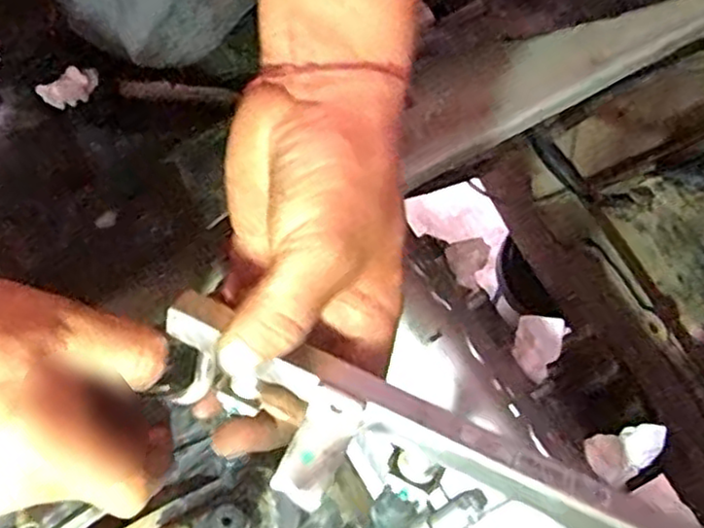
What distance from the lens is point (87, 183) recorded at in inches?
19.08

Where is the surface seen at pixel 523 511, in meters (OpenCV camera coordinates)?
(0.089, 0.129, 0.374)

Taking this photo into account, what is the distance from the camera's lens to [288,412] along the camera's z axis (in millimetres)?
275

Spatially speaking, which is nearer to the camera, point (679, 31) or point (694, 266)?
point (679, 31)

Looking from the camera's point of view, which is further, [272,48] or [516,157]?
[516,157]

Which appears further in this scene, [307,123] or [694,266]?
[694,266]

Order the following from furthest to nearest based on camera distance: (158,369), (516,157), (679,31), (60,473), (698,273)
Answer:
1. (516,157)
2. (698,273)
3. (679,31)
4. (158,369)
5. (60,473)

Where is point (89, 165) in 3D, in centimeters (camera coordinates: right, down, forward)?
(-18.0, -6.7, 48.6)

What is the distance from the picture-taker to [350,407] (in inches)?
10.44

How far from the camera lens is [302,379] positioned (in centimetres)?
26.9

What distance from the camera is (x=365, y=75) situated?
0.869ft

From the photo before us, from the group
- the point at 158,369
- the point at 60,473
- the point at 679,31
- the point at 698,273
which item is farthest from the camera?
the point at 698,273

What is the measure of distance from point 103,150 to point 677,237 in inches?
17.96

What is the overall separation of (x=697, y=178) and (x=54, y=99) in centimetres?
48.4

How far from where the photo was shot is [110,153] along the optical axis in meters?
0.49

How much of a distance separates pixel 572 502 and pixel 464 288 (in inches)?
9.52

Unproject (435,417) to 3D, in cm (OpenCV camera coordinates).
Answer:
(3.1, 5.7, 26.5)

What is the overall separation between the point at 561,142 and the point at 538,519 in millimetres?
378

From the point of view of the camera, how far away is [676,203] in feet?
1.97

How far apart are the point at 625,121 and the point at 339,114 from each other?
42.1 centimetres

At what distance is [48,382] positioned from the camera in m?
0.25

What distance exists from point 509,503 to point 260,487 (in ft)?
0.45

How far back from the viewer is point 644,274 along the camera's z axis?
24.61 inches
